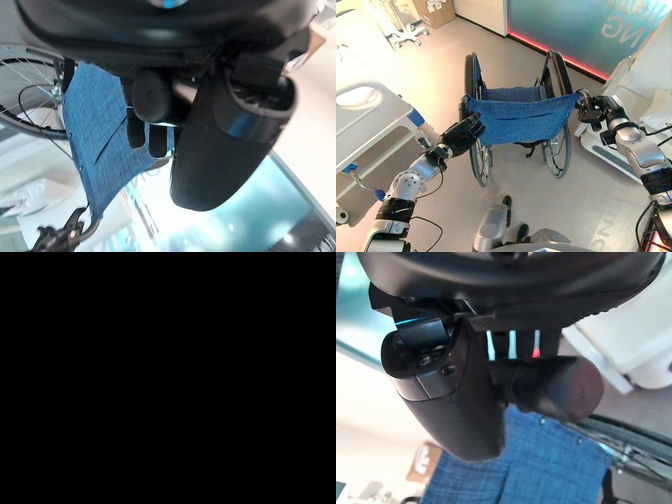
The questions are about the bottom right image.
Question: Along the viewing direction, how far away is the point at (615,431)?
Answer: Roughly 32.7 cm.

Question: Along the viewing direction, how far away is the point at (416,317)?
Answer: Roughly 5.6 cm.

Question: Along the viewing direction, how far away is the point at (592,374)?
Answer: Roughly 8.0 cm.

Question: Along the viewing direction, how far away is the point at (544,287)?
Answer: Roughly 4.7 cm.

